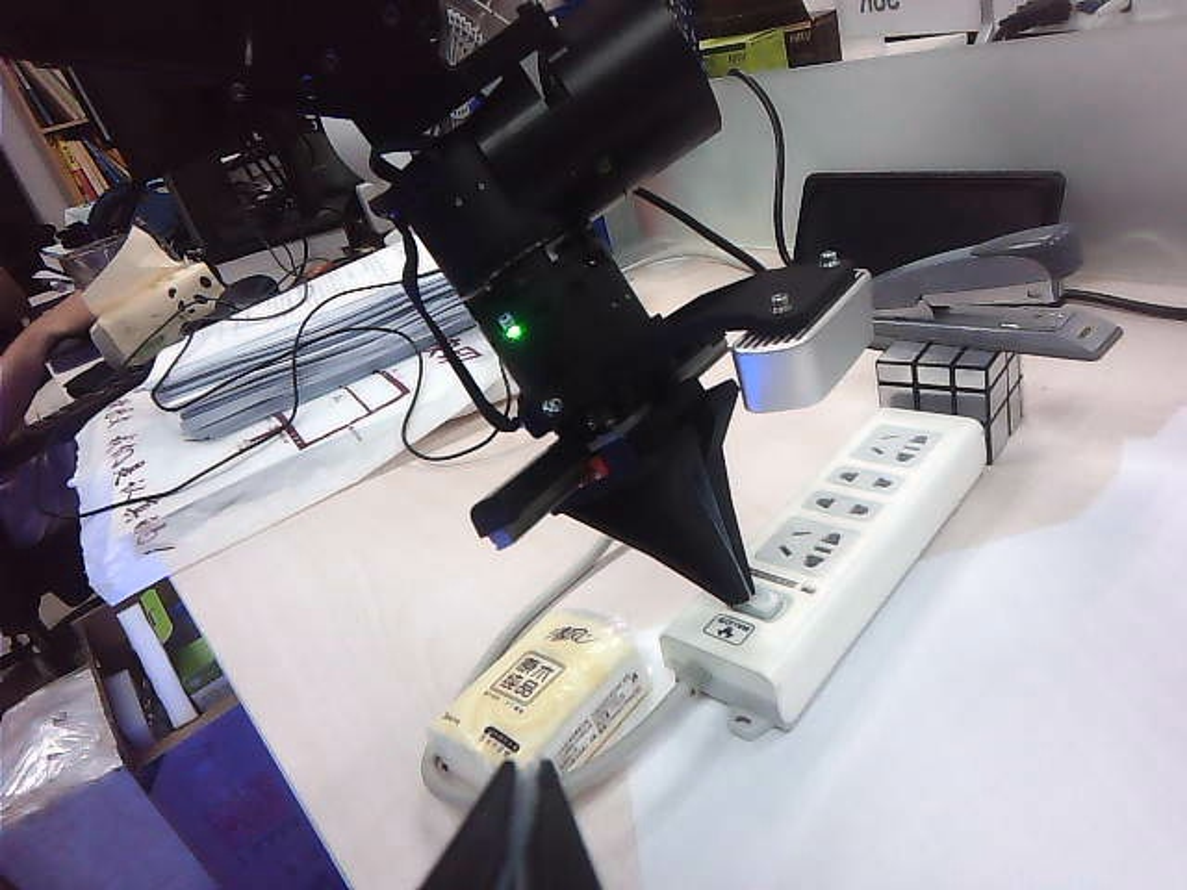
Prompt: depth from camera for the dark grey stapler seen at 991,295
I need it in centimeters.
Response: 41.8

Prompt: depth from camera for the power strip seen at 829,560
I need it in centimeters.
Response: 35.7

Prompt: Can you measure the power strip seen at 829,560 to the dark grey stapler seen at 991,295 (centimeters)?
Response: 16.7

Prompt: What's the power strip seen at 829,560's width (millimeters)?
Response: 58

